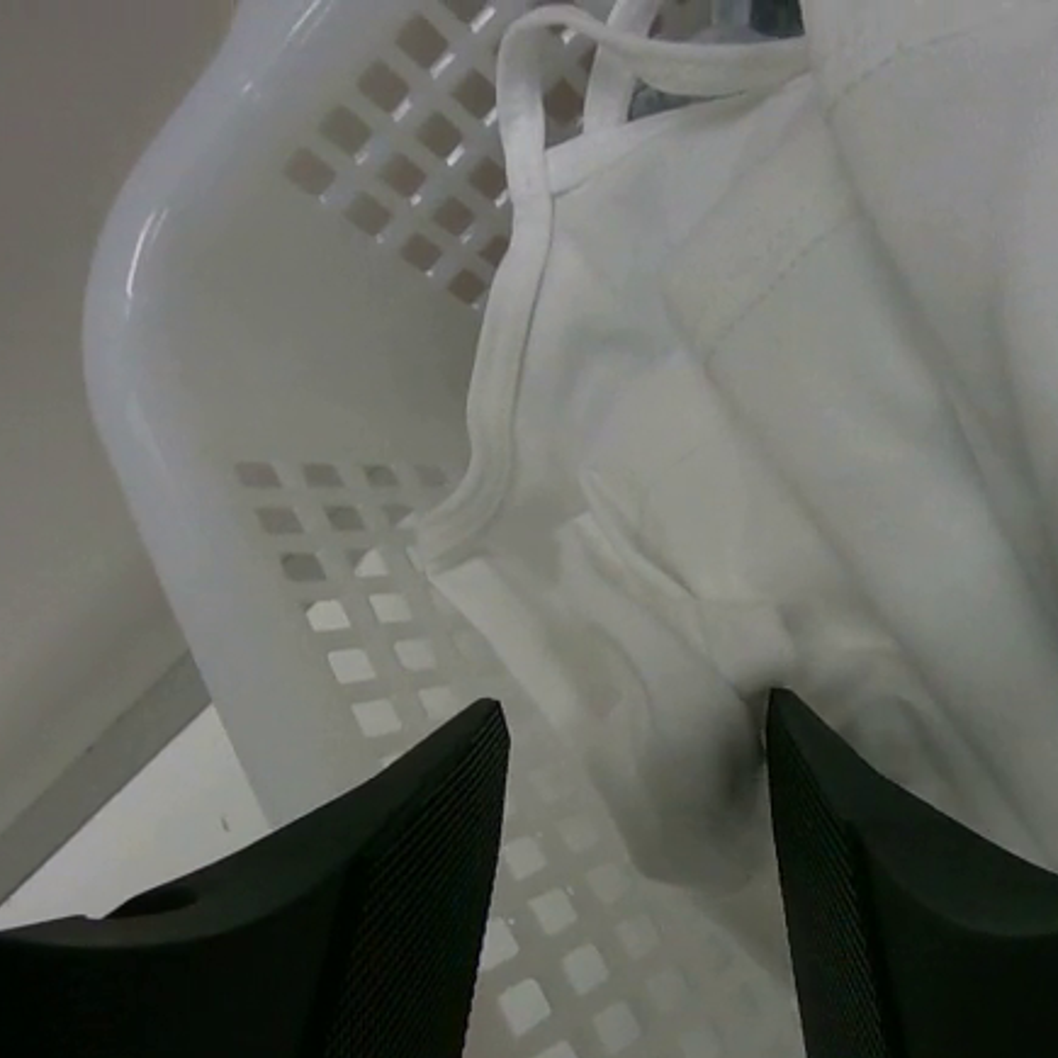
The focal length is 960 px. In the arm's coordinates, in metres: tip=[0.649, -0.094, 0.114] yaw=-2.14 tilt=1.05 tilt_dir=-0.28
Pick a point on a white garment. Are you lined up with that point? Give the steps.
White garment: at (1020, 439)
Spot straight below the gripper: (659, 715)
Error right in the image ≈ 0.062 m
Error up in the image ≈ 0.031 m
Image right, in the arm's axes = (cos(yaw), sin(yaw)) = (cos(-2.14), sin(-2.14)) = (-0.539, -0.842)
Image up, in the arm's axes = (-sin(yaw), cos(yaw)) = (0.842, -0.539)
Move = error right × image right + error up × image up = 0.062 × (-0.539, -0.842) + 0.031 × (0.842, -0.539) = (-0.007, -0.069) m
Target = tip + move = (0.649, -0.094) + (-0.007, -0.069) = (0.642, -0.163) m
Distance to move = √((-0.007)² + (-0.069)²) = 0.069 m
Lined up (within 0.02 m)? 0.069 ≥ 0.02, so no
